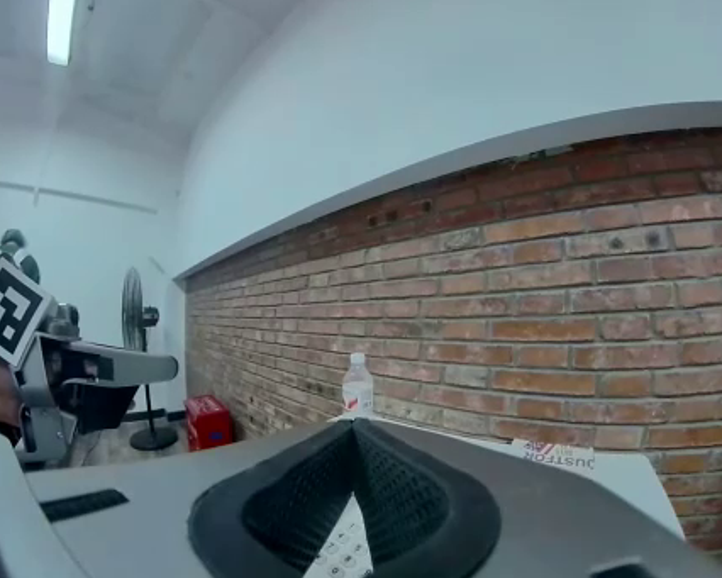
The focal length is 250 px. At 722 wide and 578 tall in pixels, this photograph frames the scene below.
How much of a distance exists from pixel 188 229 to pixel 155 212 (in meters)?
0.888

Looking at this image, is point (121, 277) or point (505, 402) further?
point (121, 277)

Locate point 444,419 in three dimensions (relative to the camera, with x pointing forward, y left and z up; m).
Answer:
(0.619, -0.224, -0.345)

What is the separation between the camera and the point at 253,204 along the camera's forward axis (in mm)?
1115

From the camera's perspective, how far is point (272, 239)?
1.242 m

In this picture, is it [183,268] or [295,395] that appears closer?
[295,395]

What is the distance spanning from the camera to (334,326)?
35.82 inches

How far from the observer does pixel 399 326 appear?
29.19 inches

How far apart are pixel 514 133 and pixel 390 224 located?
0.432 m

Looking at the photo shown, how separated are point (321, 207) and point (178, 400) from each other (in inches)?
104.34

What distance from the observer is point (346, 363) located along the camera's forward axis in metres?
0.858

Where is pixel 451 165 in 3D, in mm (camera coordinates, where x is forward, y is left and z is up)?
(587, -226, 308)

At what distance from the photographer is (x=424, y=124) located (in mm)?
574

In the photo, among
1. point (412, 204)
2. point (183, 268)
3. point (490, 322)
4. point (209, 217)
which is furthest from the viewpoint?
point (183, 268)

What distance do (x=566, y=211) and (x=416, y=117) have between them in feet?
1.415

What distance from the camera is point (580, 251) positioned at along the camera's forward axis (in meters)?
0.462

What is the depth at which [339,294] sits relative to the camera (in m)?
0.907

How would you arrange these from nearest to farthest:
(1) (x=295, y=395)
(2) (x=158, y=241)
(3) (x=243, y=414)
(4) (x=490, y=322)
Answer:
(4) (x=490, y=322), (1) (x=295, y=395), (3) (x=243, y=414), (2) (x=158, y=241)

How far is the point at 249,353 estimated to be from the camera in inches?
51.31

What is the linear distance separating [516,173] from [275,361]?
1.166 metres

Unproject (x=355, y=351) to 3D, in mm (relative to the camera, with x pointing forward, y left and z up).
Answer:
(839, 19, -210)

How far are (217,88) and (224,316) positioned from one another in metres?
2.190

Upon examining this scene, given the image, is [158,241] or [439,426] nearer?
[439,426]
